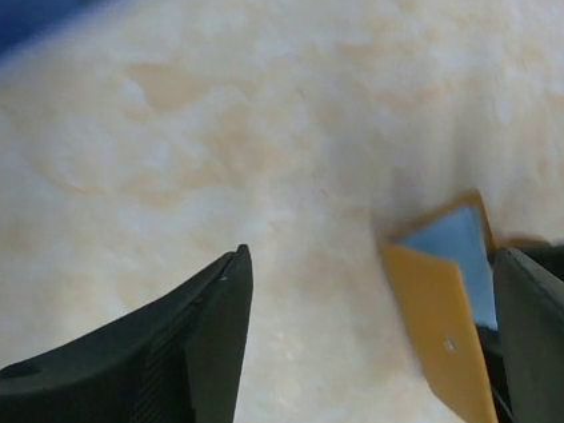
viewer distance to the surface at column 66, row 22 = 0.260 m
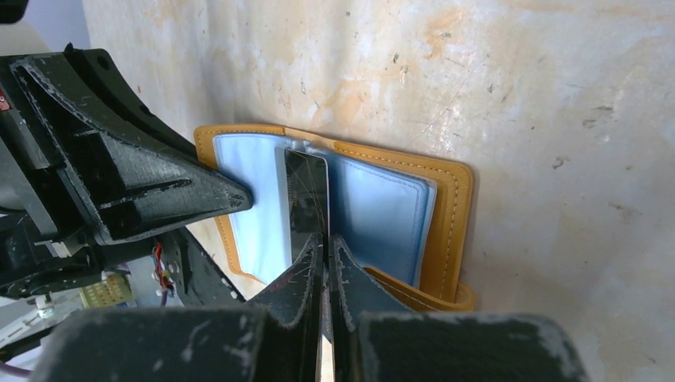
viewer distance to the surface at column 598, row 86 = 0.078 m
